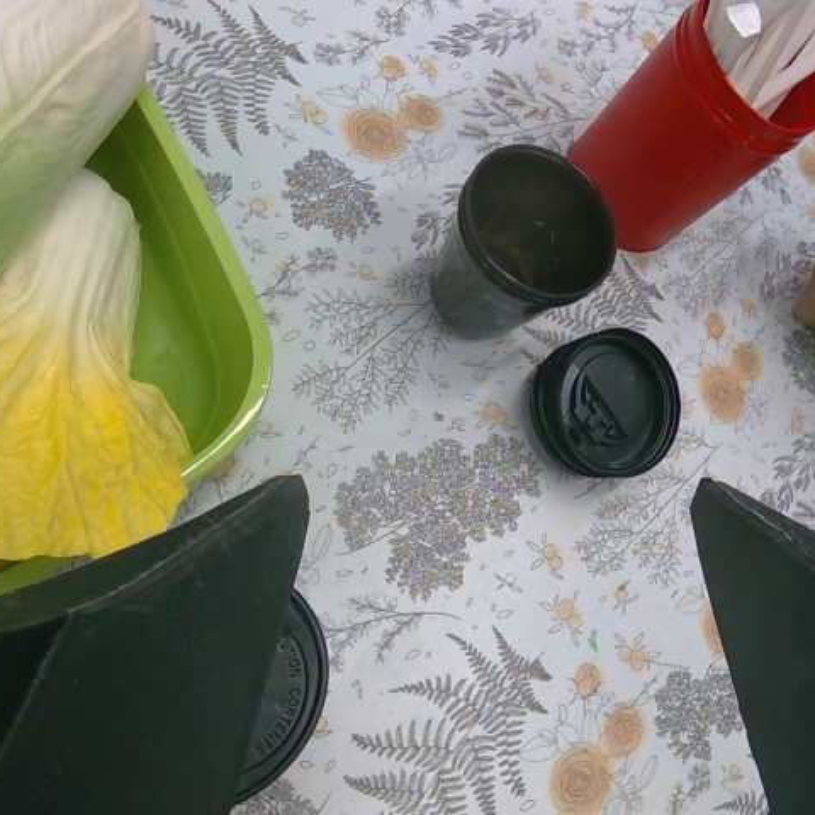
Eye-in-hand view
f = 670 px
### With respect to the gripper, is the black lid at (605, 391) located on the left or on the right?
right

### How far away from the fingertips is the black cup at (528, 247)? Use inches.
11.6

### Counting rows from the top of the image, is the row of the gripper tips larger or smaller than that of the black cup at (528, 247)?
larger

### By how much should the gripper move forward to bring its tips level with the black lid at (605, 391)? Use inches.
7.9

